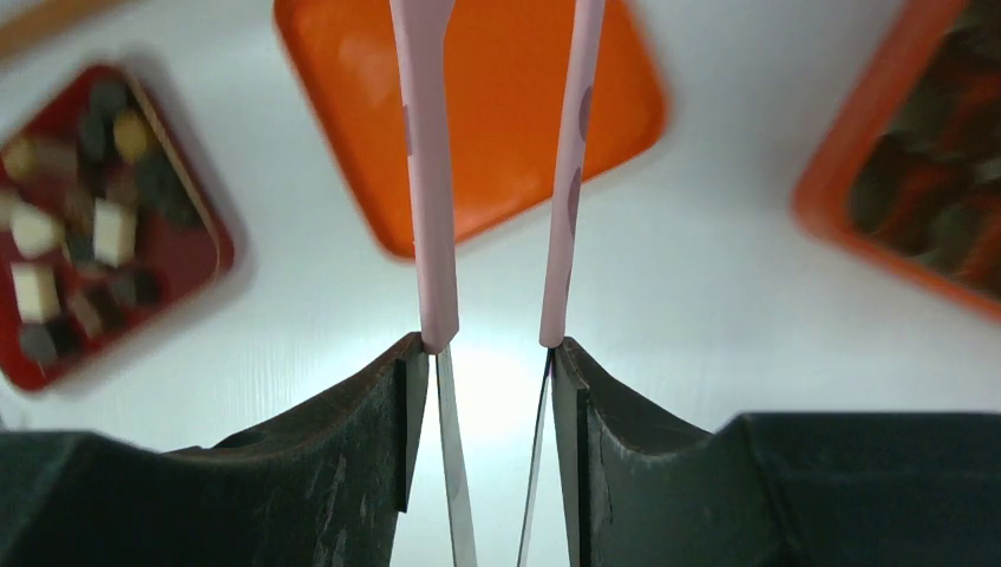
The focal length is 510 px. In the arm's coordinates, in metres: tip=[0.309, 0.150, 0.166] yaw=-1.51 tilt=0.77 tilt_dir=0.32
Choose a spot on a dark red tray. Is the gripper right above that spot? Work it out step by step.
Dark red tray: at (189, 254)
Going straight down, the gripper lands at: (567, 278)
Offset right in the image ≈ -0.264 m
Offset up in the image ≈ 0.010 m
Image right, in the arm's axes = (cos(yaw), sin(yaw)) = (cos(-1.51), sin(-1.51)) = (0.061, -0.998)
Image up, in the arm's axes = (-sin(yaw), cos(yaw)) = (0.998, 0.061)
Move = offset right · image right + offset up · image up = -0.264 · (0.061, -0.998) + 0.010 · (0.998, 0.061) = (-0.006, 0.264) m
Goal = tip + move = (0.309, 0.150) + (-0.006, 0.264) = (0.303, 0.414) m
Distance to move = √((-0.006)² + 0.264²) = 0.264 m
Lined up (within 0.02 m)? 0.264 ≥ 0.02, so no
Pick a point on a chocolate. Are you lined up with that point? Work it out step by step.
Chocolate: at (46, 339)
Going straight down, the gripper lands at: (567, 278)
Offset right in the image ≈ -0.386 m
Offset up in the image ≈ -0.055 m
Image right, in the arm's axes = (cos(yaw), sin(yaw)) = (cos(-1.51), sin(-1.51)) = (0.061, -0.998)
Image up, in the arm's axes = (-sin(yaw), cos(yaw)) = (0.998, 0.061)
Move = offset right · image right + offset up · image up = -0.386 · (0.061, -0.998) + (-0.055) · (0.998, 0.061) = (-0.078, 0.382) m
Goal = tip + move = (0.309, 0.150) + (-0.078, 0.382) = (0.231, 0.532) m
Distance to move = √((-0.078)² + 0.382²) = 0.390 m
Lined up (within 0.02 m)? 0.390 ≥ 0.02, so no
